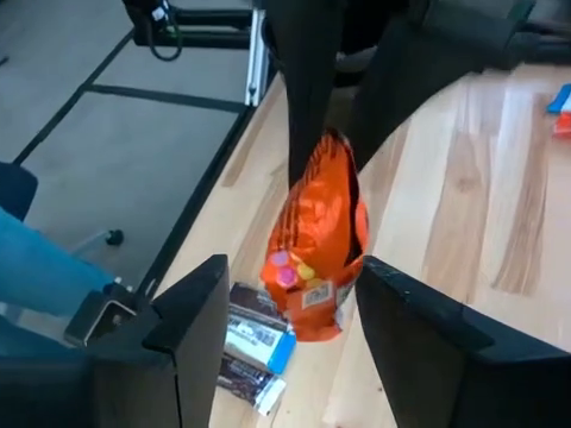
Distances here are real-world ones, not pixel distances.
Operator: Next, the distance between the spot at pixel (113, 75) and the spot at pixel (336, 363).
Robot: 230.9 cm.
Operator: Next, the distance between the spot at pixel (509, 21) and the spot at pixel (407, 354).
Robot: 8.7 cm.
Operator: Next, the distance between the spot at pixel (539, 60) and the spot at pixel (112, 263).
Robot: 140.6 cm.
